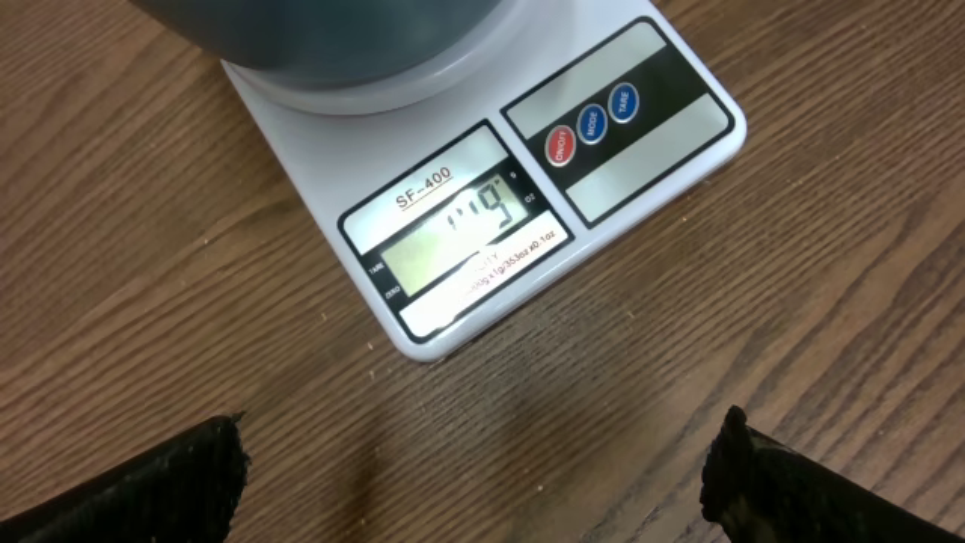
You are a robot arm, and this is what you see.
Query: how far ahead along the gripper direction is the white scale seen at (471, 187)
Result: 10.3 centimeters
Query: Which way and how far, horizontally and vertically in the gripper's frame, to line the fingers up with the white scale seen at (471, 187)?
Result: left by 0.4 centimeters, up by 2.1 centimeters
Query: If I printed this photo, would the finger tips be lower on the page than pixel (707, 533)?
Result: no
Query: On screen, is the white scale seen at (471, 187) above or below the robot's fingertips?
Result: above
